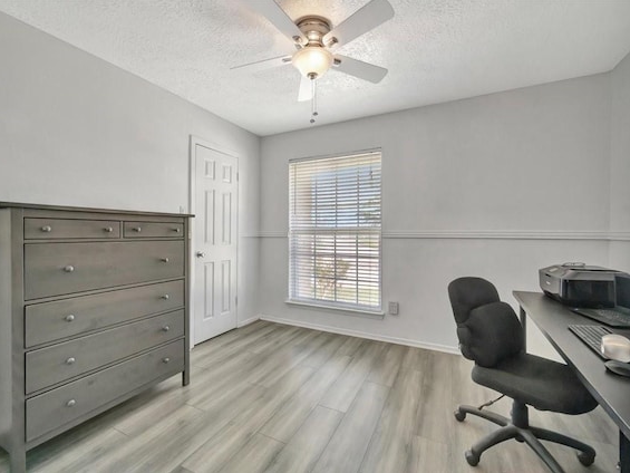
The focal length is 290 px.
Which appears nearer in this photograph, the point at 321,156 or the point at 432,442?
the point at 432,442

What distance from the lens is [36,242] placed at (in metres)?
1.41

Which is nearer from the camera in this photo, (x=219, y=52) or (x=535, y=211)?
(x=219, y=52)

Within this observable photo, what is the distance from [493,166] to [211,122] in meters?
2.88

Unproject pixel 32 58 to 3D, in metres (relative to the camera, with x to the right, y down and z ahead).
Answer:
(-1.80, -1.13, 1.81)

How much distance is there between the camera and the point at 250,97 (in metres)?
2.77

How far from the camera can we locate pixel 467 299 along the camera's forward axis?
1781mm

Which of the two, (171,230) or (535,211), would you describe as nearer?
(171,230)

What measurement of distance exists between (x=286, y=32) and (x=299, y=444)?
2277mm

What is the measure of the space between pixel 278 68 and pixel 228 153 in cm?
136

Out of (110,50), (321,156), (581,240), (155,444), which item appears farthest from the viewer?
(321,156)

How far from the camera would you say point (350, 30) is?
5.02 feet

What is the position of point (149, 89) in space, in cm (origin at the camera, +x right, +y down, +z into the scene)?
(-145, -129, 252)

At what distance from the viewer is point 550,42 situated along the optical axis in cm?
200

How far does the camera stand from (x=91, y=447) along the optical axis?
157cm

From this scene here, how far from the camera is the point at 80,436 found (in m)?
1.66

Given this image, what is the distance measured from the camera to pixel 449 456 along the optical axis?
1556 mm

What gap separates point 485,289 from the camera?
1868 mm

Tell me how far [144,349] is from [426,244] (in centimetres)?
262

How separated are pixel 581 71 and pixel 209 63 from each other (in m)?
2.94

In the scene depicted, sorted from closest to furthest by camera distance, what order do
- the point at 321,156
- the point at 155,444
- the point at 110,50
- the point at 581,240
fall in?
1. the point at 155,444
2. the point at 110,50
3. the point at 581,240
4. the point at 321,156

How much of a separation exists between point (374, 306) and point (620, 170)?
2327mm

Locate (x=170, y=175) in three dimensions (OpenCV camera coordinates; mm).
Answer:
(-1377, -575, 2719)
